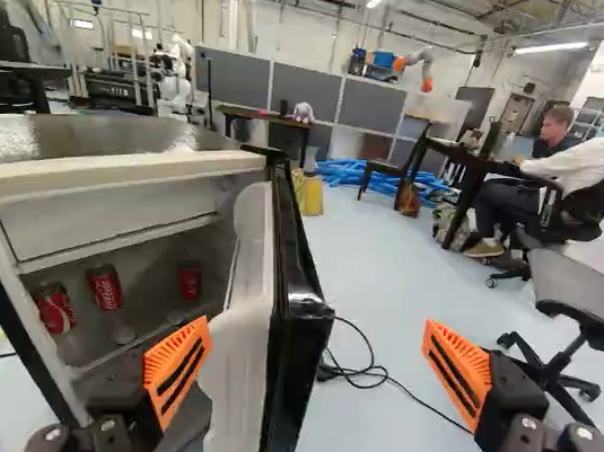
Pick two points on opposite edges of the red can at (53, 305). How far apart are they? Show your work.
Real span ≈ 11.1 cm
Edges: (46, 284), (63, 333)
Span in pixels = sqrt((63 - 46)^2 + (333 - 284)^2) = 52 px
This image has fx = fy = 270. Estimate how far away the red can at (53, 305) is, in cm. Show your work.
Depth = focal length * real span / span in pixels = 270 * 11.1 / 52 = 57.6 cm
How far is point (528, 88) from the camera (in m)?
6.961
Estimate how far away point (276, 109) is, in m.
3.255
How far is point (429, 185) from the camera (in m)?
3.499
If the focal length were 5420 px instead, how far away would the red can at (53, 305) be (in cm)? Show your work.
Depth = focal length * real span / span in pixels = 5420 * 11.1 / 52 = 1157.0 cm
